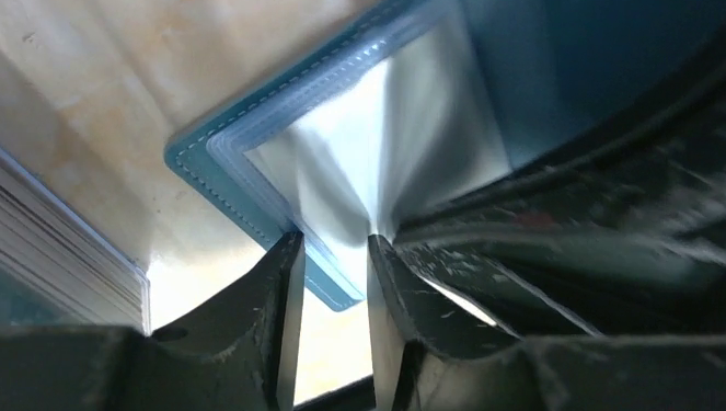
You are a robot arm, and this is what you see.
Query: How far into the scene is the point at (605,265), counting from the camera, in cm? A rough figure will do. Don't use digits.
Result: Eleven centimetres
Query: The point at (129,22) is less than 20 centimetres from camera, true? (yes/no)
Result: Yes
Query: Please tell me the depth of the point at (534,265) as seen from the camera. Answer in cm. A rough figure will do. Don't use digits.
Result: Twelve centimetres
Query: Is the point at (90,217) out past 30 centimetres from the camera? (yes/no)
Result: No
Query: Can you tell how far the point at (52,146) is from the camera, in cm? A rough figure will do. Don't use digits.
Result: Eleven centimetres
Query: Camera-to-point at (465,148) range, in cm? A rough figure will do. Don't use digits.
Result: Fifteen centimetres
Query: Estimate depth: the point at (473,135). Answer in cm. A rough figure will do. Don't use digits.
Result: Fourteen centimetres
